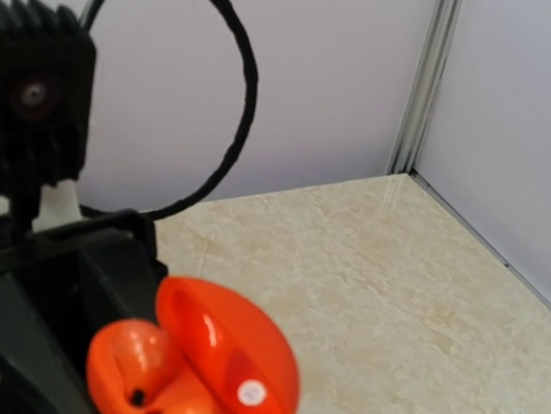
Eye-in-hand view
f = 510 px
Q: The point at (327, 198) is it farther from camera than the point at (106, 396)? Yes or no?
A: Yes
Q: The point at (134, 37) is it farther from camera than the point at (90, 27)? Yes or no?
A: Yes
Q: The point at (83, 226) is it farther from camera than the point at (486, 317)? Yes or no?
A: No
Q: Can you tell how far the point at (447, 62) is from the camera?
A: About 0.821 meters
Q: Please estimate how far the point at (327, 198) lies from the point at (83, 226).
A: About 0.639 meters
